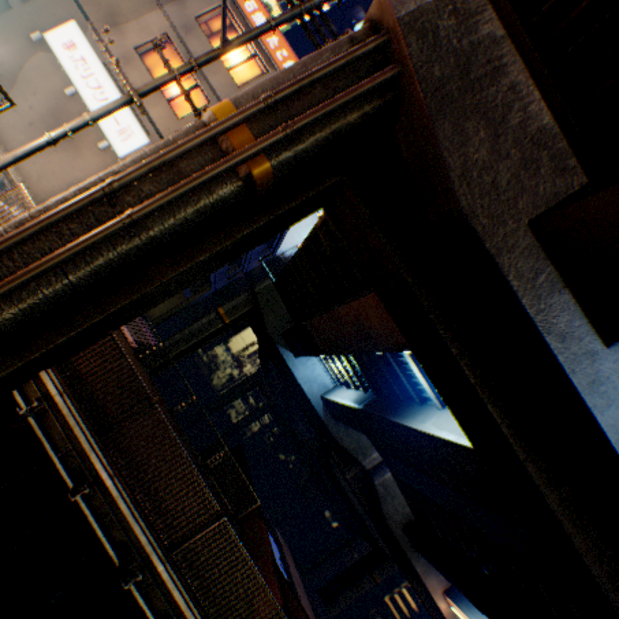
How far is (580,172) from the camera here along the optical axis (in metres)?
7.21

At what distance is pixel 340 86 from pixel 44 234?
511cm

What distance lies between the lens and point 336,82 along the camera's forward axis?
7.15 m

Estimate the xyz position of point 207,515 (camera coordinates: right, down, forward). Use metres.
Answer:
(-1.97, 3.92, 8.01)

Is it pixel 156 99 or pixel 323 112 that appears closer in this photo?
pixel 323 112

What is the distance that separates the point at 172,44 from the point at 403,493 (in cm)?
3145

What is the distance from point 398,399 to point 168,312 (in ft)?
66.4

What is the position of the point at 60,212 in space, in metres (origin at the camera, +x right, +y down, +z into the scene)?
(-3.49, -1.35, 5.79)

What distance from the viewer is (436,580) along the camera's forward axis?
32528 mm

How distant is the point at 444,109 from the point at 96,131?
15895mm

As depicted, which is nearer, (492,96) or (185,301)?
(492,96)

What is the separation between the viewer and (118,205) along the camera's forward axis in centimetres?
632

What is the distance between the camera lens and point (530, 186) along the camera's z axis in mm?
7015

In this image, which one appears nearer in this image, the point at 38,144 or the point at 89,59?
the point at 38,144

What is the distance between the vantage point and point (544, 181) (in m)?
7.07

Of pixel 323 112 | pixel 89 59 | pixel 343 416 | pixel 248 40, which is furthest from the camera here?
pixel 343 416

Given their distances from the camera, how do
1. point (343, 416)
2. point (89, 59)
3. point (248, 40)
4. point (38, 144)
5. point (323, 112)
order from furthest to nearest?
1. point (343, 416)
2. point (89, 59)
3. point (248, 40)
4. point (38, 144)
5. point (323, 112)

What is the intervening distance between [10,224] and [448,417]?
48.7 feet

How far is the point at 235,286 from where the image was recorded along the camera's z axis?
63.1 meters

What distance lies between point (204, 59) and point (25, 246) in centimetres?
511

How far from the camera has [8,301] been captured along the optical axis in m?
5.84

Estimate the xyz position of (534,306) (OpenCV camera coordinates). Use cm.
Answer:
(323, -3, 679)

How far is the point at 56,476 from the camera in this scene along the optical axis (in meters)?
20.9
